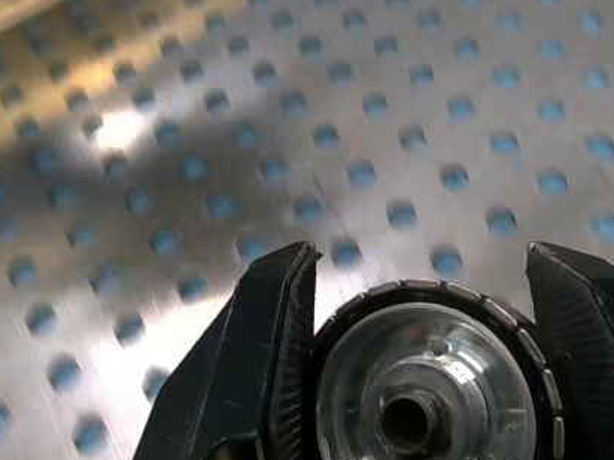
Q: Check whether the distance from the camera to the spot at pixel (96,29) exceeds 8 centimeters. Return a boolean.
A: True
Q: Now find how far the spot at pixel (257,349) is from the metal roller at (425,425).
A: approx 2.8 centimeters
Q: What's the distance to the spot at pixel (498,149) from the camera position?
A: Maybe 14.7 centimeters.
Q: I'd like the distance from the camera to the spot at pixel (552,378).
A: Close to 8.0 centimeters.
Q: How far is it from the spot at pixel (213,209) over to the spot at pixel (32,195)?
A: Just about 5.3 centimeters.
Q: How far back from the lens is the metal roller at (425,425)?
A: 8.2 centimeters or so.
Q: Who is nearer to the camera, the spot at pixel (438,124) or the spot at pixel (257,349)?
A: Looks like the spot at pixel (257,349).
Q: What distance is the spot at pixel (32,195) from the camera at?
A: 16.6 centimeters, roughly.
